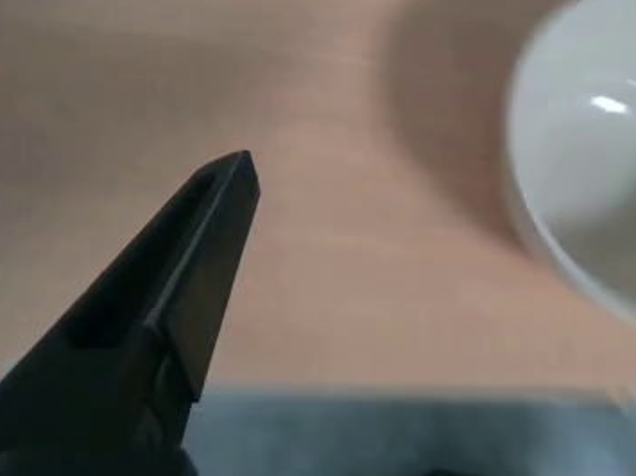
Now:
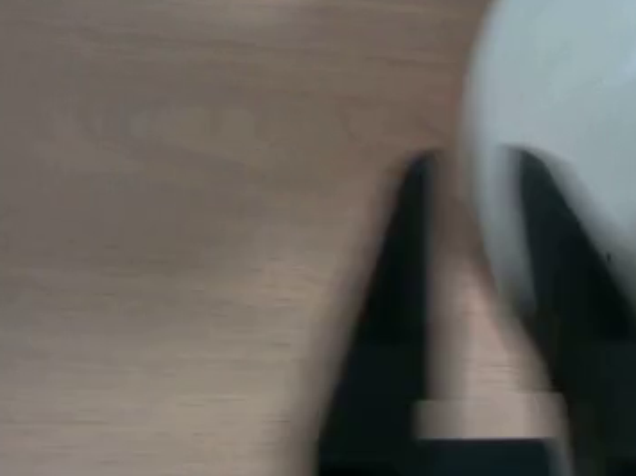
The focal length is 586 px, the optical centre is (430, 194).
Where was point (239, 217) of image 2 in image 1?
[355, 190]
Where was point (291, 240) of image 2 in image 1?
[384, 205]
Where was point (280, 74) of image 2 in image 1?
[379, 109]
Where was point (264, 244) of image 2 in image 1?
[369, 206]
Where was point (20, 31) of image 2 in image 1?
[233, 78]
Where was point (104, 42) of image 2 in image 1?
[280, 86]
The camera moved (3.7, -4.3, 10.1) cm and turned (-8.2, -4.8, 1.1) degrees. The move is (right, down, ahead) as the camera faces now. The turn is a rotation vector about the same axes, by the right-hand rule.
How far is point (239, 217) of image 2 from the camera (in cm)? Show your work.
Same point in image 1: (355, 190)
Lens distortion: small
Corrected for the turn = (355, 190) rotated by (8.2, 4.8, -1.1) degrees = (403, 107)
Parallax in x = 403 − 239 = 164 px
Pixels from centre = 403 − 430 = -27 px
Depth = (focal length × move right − pixels from centre × move ahead) ÷ parallax = (586 × 3.7 − (-27) × 10.1) ÷ 164 = (2168.2 − (-272.7)) ÷ 164 = 2440.9 ÷ 164 = 14.9 cm
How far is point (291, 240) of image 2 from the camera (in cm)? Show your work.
Same point in image 1: (384, 205)
Lens distortion: small
Corrected for the turn = (384, 205) rotated by (8.2, 4.8, -1.1) degrees = (433, 121)
Parallax in x = 433 − 291 = 142 px
Pixels from centre = 433 − 430 = 3 px
Depth = (focal length × move right − pixels from centre × move ahead) ÷ parallax = (586 × 3.7 − 3 × 10.1) ÷ 142 = (2168.2 − 30.3) ÷ 142 = 2137.9 ÷ 142 = 15.1 cm
